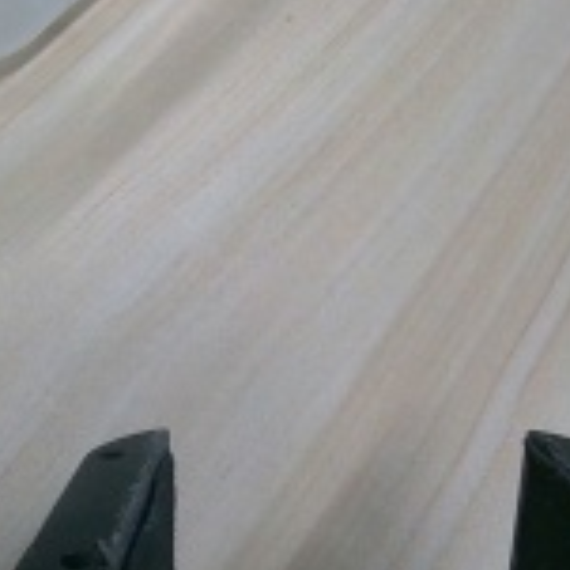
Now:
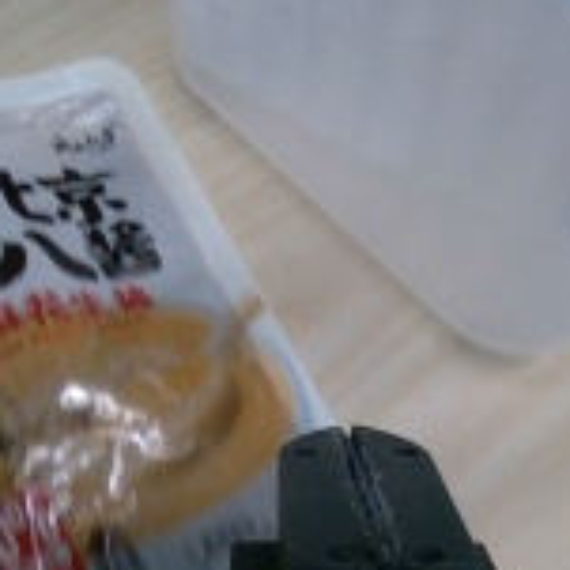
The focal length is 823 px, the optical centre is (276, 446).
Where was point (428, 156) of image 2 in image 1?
out of view
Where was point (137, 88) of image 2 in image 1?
out of view
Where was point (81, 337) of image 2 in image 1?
out of view
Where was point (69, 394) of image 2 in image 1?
out of view
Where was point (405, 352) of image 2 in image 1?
out of view
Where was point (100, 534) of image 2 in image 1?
out of view
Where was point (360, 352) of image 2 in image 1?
out of view
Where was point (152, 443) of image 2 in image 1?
out of view
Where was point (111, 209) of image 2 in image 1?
out of view
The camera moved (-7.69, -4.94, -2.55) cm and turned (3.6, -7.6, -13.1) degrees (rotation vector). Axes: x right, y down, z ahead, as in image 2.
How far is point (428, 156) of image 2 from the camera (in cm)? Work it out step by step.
Same point in image 1: out of view, so can't triangulate
Depth by eye ≈ 19.6 cm
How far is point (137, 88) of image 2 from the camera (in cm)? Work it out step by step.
Same point in image 1: out of view, so can't triangulate
Depth by eye ≈ 21.3 cm
